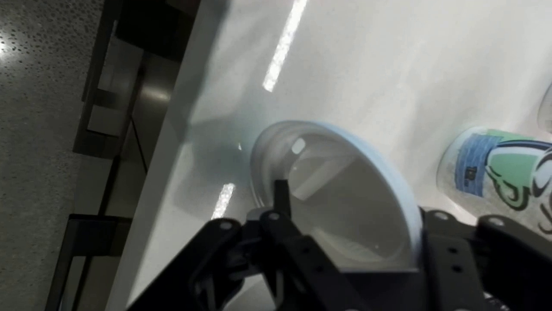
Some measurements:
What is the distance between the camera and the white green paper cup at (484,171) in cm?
21.0 cm.
